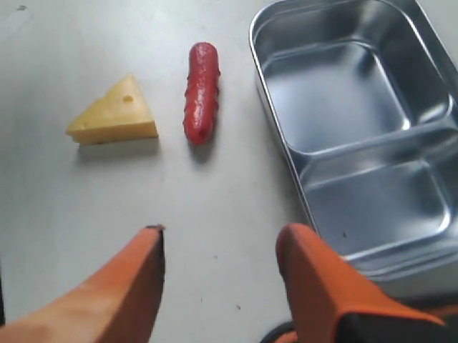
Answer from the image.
[request] Can I get the width of the sausage @ (201, 92) (inches)? Answer in JSON.
[reply] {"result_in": 1.2}
